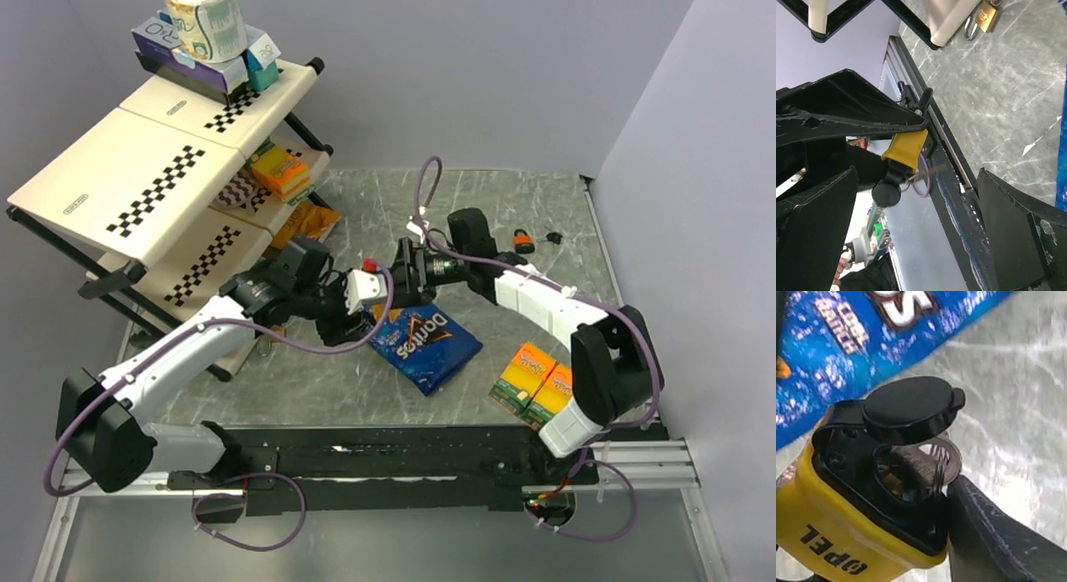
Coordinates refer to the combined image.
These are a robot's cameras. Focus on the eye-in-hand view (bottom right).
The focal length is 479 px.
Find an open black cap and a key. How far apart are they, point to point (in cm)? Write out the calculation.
Open black cap: pixel (914, 406), depth: about 11.1 cm
Key: pixel (921, 466), depth: about 12.4 cm
Gap in the image plane: about 1.6 cm
Depth gap = 12.4 - 11.1 = 1.3 cm
Distance = sqrt(gap in the image plane^2 + depth gap^2) = sqrt(1.6^2 + 1.3^2) = 2.1 cm
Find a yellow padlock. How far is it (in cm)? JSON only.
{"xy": [858, 527], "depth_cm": 12.2}
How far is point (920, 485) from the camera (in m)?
0.125
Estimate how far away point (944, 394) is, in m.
0.111
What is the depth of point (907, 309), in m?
0.280
